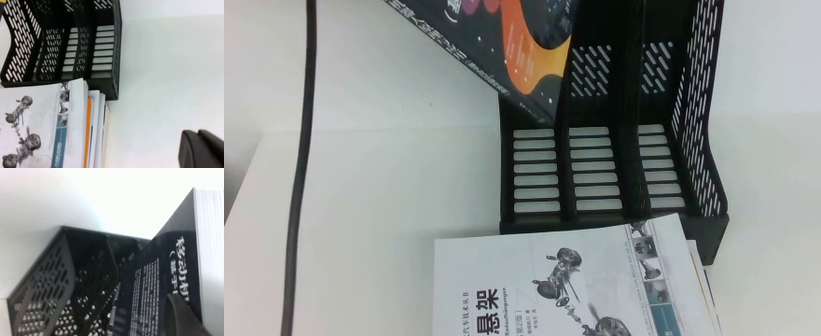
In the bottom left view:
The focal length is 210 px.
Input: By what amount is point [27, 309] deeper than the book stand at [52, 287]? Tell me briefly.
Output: by 6.9 centimetres
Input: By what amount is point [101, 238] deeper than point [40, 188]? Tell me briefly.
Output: by 11.5 centimetres
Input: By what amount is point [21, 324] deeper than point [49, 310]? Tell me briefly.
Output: by 9.0 centimetres
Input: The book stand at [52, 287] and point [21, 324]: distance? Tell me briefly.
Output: Roughly 15.1 centimetres in a straight line.
